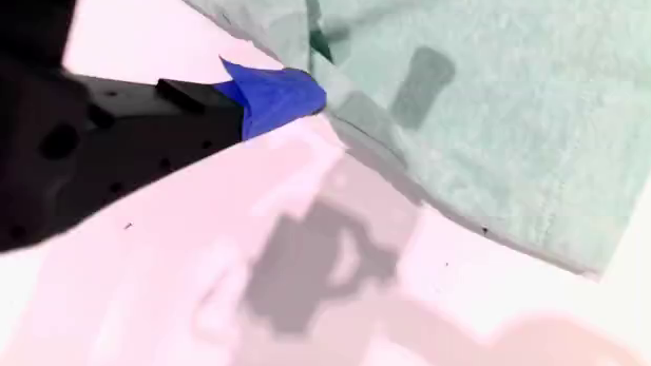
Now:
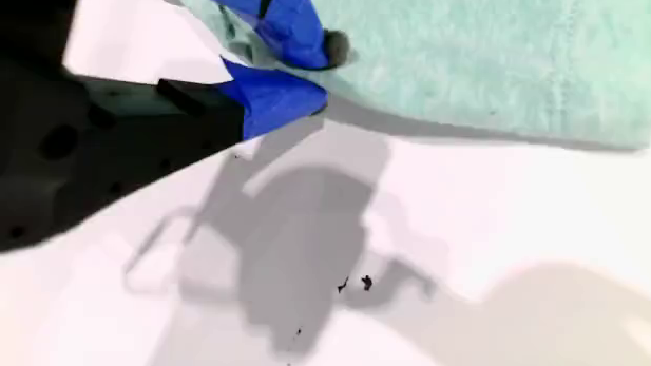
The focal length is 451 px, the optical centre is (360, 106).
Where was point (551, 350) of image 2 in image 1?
out of view
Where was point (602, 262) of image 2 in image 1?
out of view
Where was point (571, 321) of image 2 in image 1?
out of view
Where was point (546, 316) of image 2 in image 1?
out of view
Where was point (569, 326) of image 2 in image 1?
out of view
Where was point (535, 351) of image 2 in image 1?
out of view
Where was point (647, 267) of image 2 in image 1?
out of view
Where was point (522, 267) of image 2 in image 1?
out of view
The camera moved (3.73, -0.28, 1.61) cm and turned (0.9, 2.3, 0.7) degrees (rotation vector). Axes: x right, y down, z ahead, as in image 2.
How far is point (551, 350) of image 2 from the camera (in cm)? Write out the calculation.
In image 1: out of view, so can't triangulate
Estimated depth ≈ 8.9 cm
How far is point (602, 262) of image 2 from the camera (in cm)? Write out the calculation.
In image 1: out of view, so can't triangulate
Estimated depth ≈ 8.8 cm
